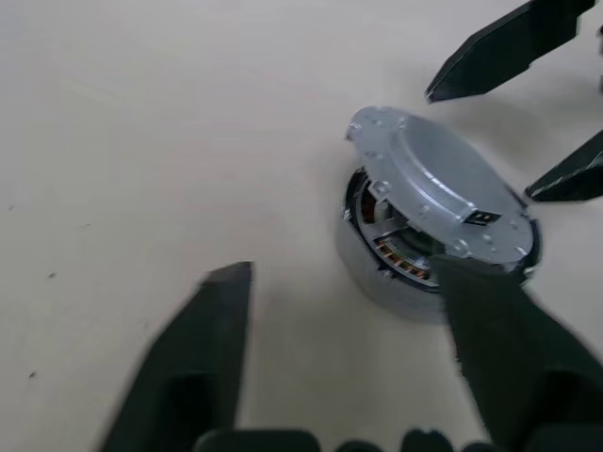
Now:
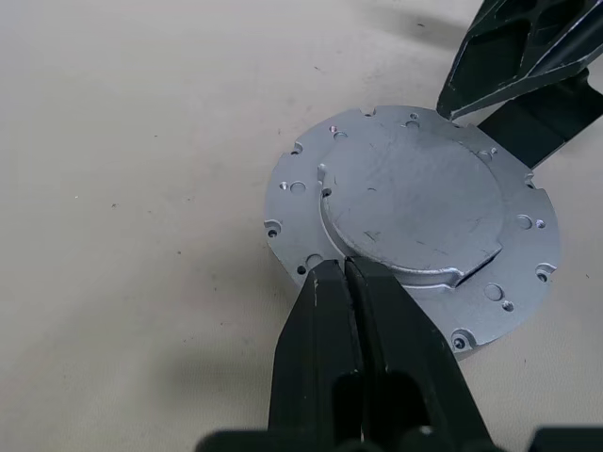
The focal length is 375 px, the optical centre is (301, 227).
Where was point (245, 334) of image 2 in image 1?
[312, 275]
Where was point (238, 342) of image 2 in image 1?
[306, 279]
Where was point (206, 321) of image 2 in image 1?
[286, 260]
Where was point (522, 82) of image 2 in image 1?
moved
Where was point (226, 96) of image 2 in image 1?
[323, 114]
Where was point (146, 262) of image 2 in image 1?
[248, 212]
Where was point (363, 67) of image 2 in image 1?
[431, 114]
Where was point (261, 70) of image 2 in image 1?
[352, 101]
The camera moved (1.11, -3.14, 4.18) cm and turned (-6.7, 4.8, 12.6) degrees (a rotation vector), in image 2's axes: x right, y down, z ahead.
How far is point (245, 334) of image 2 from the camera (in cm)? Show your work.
In image 1: (312, 275)
Lens distortion: small
With the camera's turn undone = (312, 275) rotated by (6.7, -4.8, -12.6) degrees = (286, 231)
Shift in y = 231 - 334 = -103 px
Pixels from centre = 231 - 227 = 4 px
Depth = (focal length * move down - pixels from centre * move ahead) / shift = (375 * (-3.14) - 4 * 4.18) / (-103) = (-1177.5 - 16.72) / (-103) = -1194.22 / (-103) = 11.6 cm
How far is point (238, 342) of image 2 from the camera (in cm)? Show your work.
In image 1: (306, 279)
Lens distortion: small
With the camera's turn undone = (306, 279) rotated by (6.7, -4.8, -12.6) degrees = (281, 236)
Shift in y = 236 - 342 = -106 px
Pixels from centre = 236 - 227 = 9 px
Depth = (focal length * move down - pixels from centre * move ahead) / shift = (375 * (-3.14) - 9 * 4.18) / (-106) = (-1177.5 - 37.62) / (-106) = -1215.12 / (-106) = 11.5 cm
